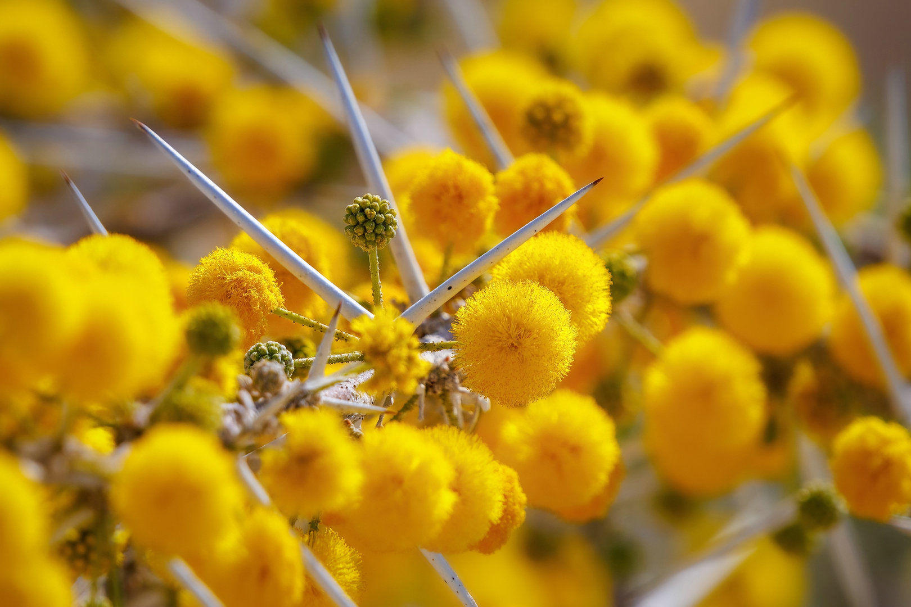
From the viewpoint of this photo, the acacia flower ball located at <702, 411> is 4 inches away.
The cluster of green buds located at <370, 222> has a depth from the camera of 3 inches.
